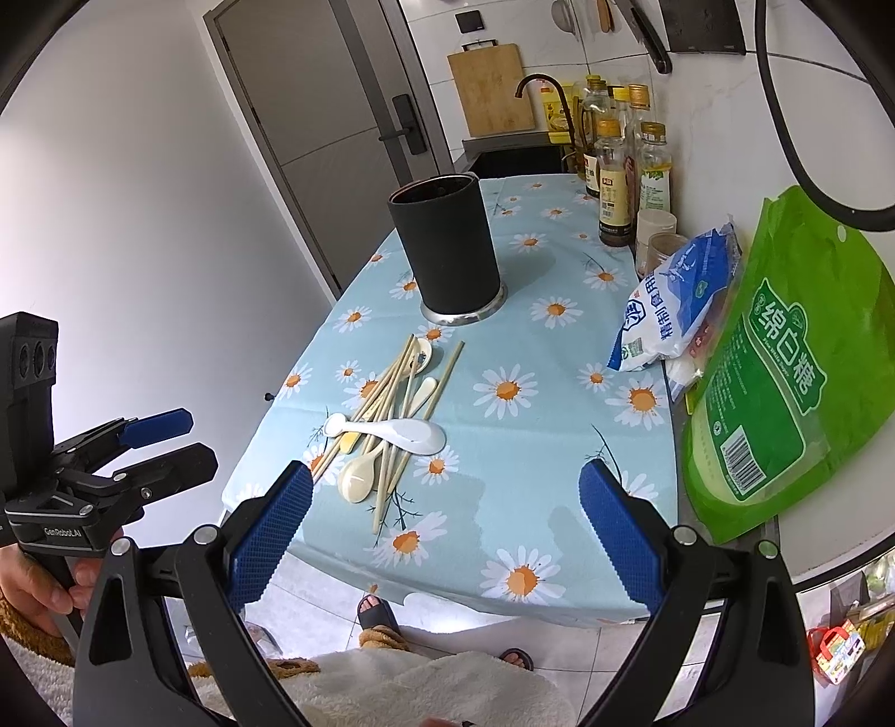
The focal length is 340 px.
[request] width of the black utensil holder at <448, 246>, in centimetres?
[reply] 10.2 cm
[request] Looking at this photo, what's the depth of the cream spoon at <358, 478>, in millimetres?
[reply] 302 mm
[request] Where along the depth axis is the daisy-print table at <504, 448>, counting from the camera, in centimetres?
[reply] 30.0 cm
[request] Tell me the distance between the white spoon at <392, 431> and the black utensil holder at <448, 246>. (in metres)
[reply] 0.204 m
